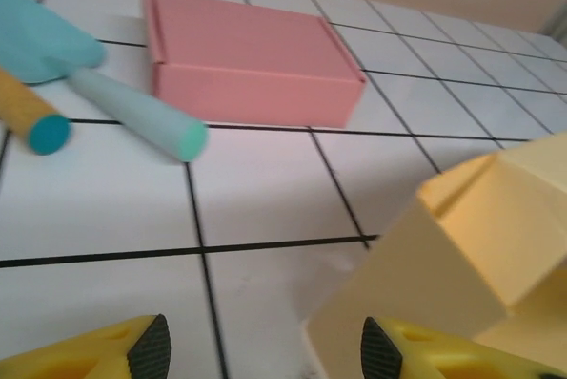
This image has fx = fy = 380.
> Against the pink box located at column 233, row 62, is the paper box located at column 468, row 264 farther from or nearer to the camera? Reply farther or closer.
Closer
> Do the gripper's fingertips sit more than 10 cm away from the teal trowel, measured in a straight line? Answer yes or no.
Yes
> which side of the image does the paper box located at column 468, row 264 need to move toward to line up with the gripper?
Left
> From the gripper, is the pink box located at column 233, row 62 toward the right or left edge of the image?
Left
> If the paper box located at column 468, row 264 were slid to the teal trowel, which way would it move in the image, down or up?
Up
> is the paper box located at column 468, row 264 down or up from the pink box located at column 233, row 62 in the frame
Down
